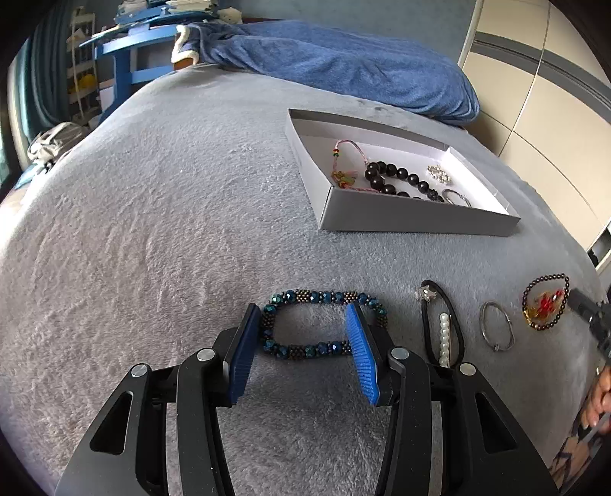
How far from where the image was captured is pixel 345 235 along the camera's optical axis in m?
0.170

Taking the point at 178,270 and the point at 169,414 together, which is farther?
the point at 178,270

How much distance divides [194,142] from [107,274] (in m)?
0.185

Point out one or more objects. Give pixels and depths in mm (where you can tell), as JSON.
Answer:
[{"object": "blue beaded bracelet", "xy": [325, 324]}, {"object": "pearl clip", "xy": [443, 328], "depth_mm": 127}, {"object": "black bead bracelet", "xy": [397, 179]}, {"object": "thin metal ring", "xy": [497, 326]}]

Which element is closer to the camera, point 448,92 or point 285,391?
point 285,391

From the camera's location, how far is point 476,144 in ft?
2.356

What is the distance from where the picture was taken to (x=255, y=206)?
174 mm

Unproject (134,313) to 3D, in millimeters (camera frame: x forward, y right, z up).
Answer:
(98, -91, -32)

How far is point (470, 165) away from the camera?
0.300m

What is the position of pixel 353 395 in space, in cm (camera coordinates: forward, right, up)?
(9.6, 2.3, -6.8)

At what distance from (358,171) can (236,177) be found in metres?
0.129

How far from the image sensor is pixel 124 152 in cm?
18.9

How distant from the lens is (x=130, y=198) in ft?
0.493

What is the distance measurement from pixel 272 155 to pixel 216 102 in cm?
25.1

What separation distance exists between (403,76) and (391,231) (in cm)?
101.6

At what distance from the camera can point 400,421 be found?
0.154 ft

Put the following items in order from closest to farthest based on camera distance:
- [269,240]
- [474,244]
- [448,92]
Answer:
[269,240] < [474,244] < [448,92]

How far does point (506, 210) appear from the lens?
24.2 cm
